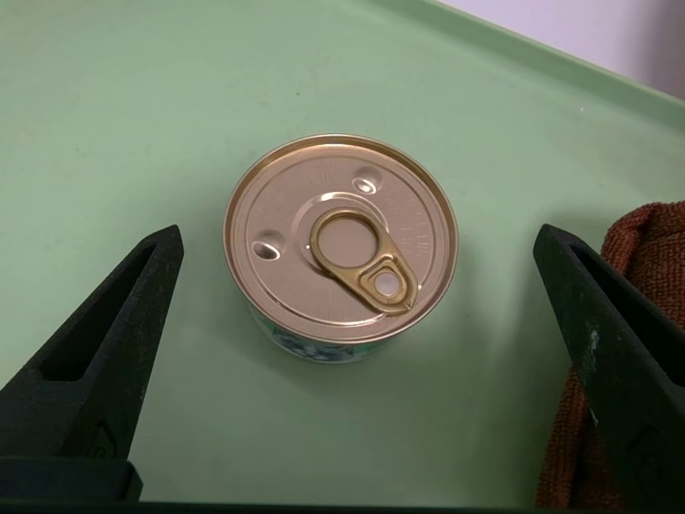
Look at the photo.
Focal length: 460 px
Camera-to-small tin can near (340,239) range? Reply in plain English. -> 134mm, roughly.
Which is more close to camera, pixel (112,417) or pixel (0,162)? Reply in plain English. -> Pixel (112,417).
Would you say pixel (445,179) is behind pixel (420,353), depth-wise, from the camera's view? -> Yes
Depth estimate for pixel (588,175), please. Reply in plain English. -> Maybe 196mm.
